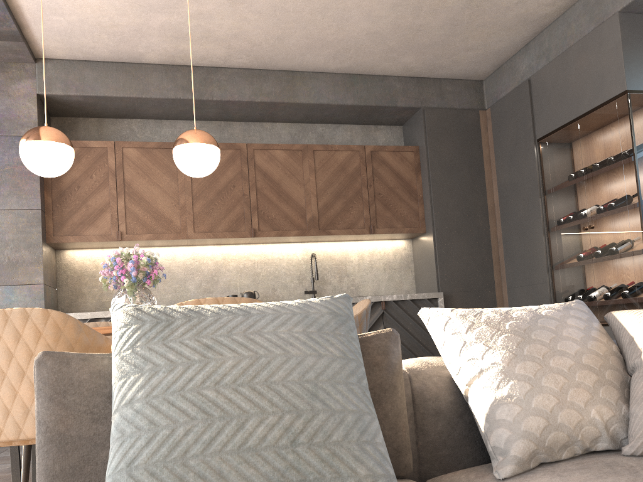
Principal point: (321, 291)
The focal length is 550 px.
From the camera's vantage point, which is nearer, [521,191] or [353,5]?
[353,5]

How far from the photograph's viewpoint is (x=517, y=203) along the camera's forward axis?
200 inches

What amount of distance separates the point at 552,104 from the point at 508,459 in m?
4.20

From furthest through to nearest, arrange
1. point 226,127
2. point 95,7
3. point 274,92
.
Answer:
point 226,127 > point 274,92 > point 95,7

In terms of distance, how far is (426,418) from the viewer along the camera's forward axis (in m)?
1.38

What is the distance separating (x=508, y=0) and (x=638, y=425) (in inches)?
155

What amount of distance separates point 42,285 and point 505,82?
4444 millimetres

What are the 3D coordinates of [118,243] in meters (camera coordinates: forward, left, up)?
(4.81, 1.76, 0.42)

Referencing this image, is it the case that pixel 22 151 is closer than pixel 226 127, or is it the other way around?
pixel 22 151

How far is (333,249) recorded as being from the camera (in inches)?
217

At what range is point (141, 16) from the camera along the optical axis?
13.3 feet

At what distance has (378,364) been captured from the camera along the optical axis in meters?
1.24

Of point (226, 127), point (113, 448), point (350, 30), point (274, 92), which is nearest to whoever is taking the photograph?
point (113, 448)

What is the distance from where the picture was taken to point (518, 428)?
46.3 inches

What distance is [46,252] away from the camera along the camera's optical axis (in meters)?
4.52

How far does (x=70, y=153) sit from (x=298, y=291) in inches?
118

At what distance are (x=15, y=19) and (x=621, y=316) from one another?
4.38m

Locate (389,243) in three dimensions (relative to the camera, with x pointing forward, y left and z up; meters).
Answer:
(5.67, -0.70, 0.49)

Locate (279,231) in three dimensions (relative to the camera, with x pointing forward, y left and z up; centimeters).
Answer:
(504, 39, 55)

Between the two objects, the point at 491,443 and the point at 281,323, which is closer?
the point at 281,323

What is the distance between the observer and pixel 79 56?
179 inches

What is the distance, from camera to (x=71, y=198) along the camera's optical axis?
15.2ft

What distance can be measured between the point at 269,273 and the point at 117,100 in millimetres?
2011
